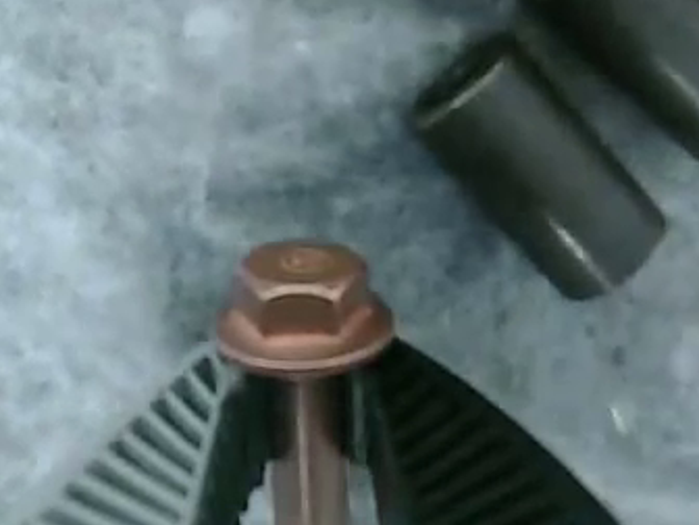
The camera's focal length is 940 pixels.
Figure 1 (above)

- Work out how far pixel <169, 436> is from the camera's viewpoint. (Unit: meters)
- 0.100m.
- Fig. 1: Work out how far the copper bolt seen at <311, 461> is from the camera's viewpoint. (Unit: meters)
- 0.115m.
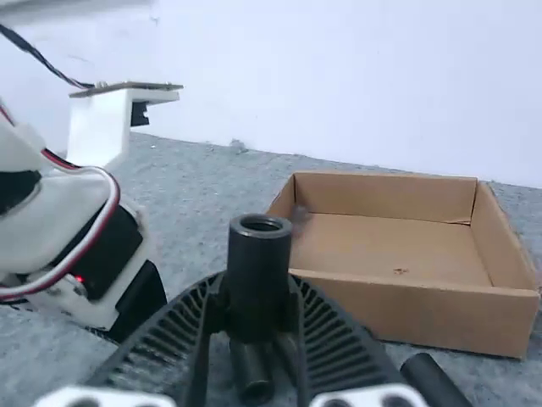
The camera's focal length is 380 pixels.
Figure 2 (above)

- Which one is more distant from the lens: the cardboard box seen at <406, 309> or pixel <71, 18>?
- Pixel <71, 18>.
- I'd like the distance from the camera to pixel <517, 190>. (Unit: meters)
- 0.398m.
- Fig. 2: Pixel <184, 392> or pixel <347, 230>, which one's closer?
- Pixel <184, 392>.
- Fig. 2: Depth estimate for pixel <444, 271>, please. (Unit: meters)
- 0.285m.
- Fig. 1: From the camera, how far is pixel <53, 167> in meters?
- 0.121m.
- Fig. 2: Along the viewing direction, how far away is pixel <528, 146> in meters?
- 0.400m.
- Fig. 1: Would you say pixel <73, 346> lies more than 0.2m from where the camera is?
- No.
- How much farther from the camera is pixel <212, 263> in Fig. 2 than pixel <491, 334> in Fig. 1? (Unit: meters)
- 0.174m.
